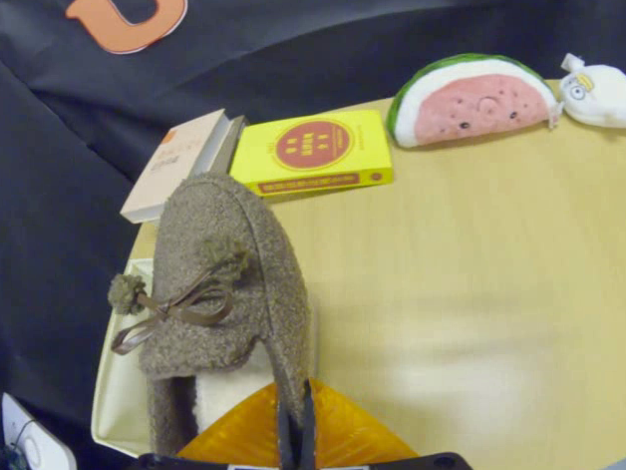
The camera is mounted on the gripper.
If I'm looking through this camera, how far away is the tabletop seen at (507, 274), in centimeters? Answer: 33.9 centimeters
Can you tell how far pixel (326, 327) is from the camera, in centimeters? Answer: 38.1 centimeters
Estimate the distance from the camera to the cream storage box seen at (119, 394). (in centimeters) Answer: 26.0 centimeters
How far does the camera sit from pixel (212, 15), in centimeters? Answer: 54.8 centimeters
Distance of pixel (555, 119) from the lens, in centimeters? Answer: 41.1 centimeters
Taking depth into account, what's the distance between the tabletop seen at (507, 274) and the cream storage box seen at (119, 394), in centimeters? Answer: 47.9 centimeters
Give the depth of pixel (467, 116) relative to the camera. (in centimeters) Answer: 42.8 centimeters
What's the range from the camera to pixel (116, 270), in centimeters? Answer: 92.9 centimeters
